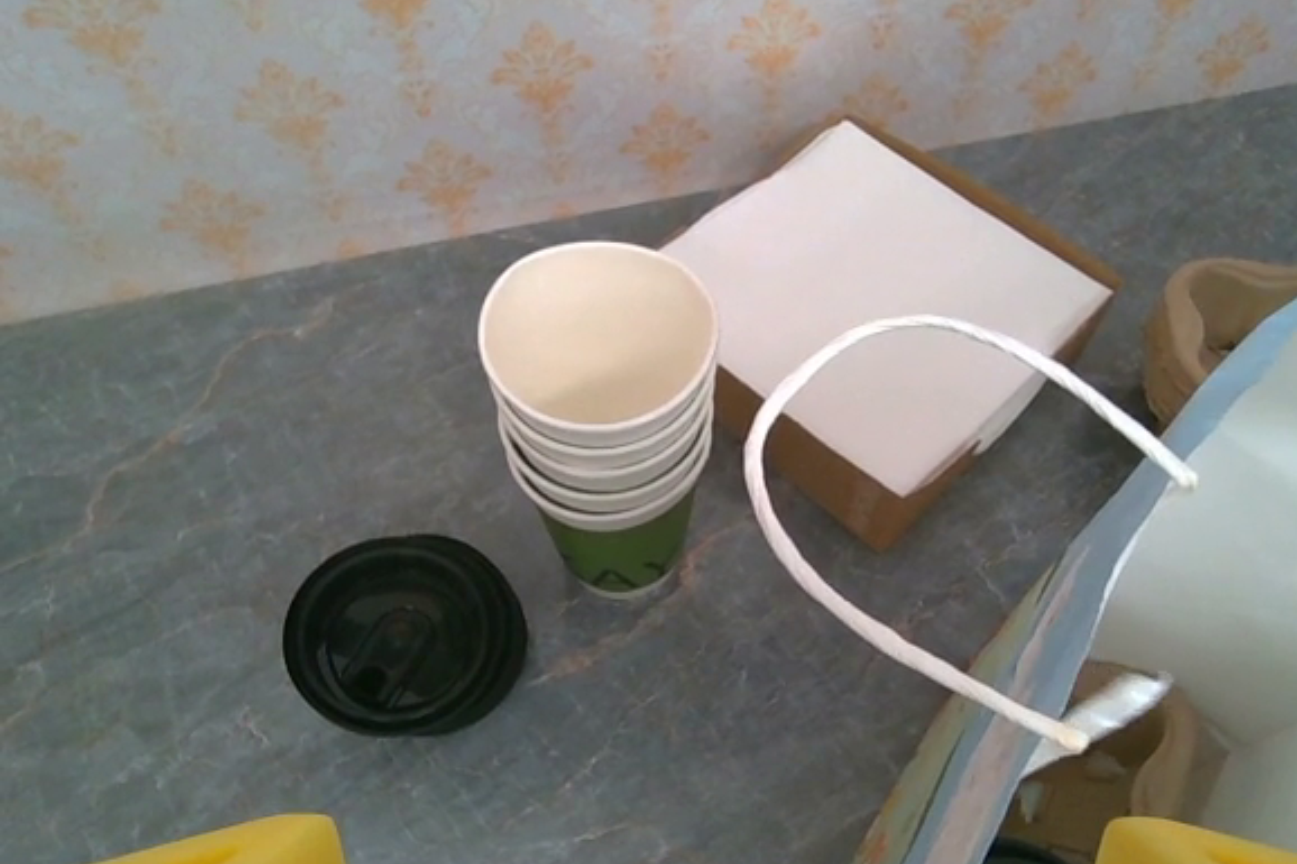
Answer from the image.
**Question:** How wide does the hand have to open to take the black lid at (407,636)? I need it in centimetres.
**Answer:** 10.2cm

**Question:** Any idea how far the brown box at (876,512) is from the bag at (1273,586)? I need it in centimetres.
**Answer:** 19.5cm

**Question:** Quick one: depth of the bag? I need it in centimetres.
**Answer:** 28.5cm

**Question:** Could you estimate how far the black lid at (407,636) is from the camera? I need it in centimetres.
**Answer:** 39.6cm

